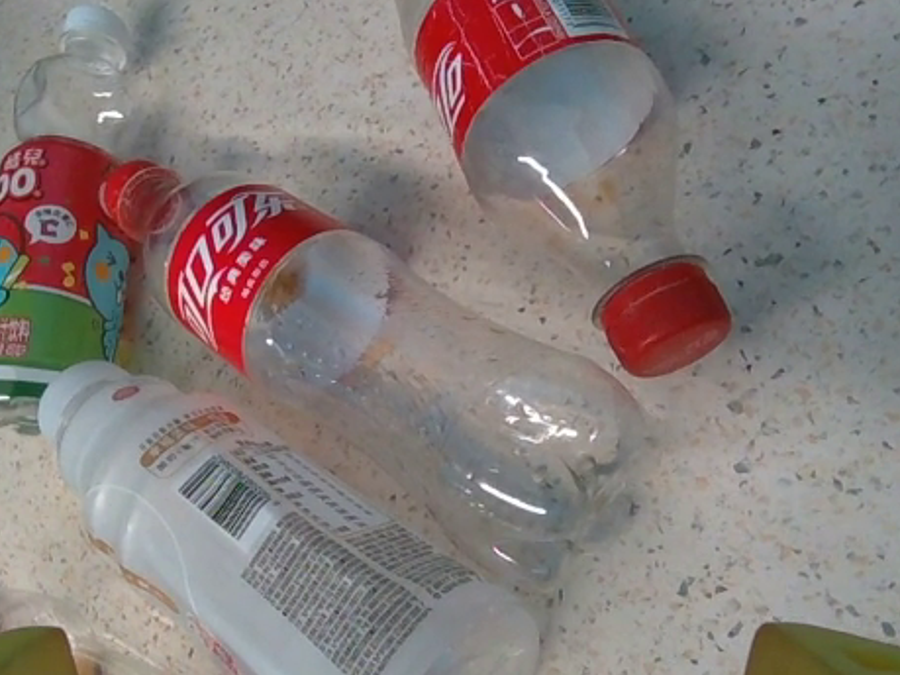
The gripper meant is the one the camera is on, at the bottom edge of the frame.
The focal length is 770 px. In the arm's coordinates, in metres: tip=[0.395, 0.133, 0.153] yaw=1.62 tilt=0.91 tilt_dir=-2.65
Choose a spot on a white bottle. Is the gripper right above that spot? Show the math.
White bottle: pixel (391, 662)
Spot straight below the gripper: (651, 654)
Gap right in the image: about -0.045 m
Gap up in the image: about -0.002 m
Image right, in the arm's axes = (cos(yaw), sin(yaw)) = (cos(1.62), sin(1.62)) = (-0.049, 0.999)
Image up, in the arm's axes = (-sin(yaw), cos(yaw)) = (-0.999, -0.049)
Move = gap right * image right + gap up * image up = -0.045 * (-0.049, 0.999) + (-0.002) * (-0.999, -0.049) = (0.004, -0.045) m
Target = tip + move = (0.395, 0.133) + (0.004, -0.045) = (0.399, 0.088) m
Length of the move = sqrt(0.004^2 + (-0.045)^2) = 0.045 m
Lined up (within 0.02 m)? 0.045 >= 0.02, so no
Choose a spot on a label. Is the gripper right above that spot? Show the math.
Label: pixel (526, 0)
Spot straight below the gripper: (651, 654)
Gap right in the image: about -0.002 m
Gap up in the image: about 0.169 m
Image right, in the arm's axes = (cos(yaw), sin(yaw)) = (cos(1.62), sin(1.62)) = (-0.049, 0.999)
Image up, in the arm's axes = (-sin(yaw), cos(yaw)) = (-0.999, -0.049)
Move = gap right * image right + gap up * image up = -0.002 * (-0.049, 0.999) + 0.169 * (-0.999, -0.049) = (-0.169, -0.010) m
Target = tip + move = (0.395, 0.133) + (-0.169, -0.010) = (0.226, 0.123) m
Length of the move = sqrt((-0.169)^2 + (-0.010)^2) = 0.169 m
Lined up (within 0.02 m)? 0.169 >= 0.02, so no
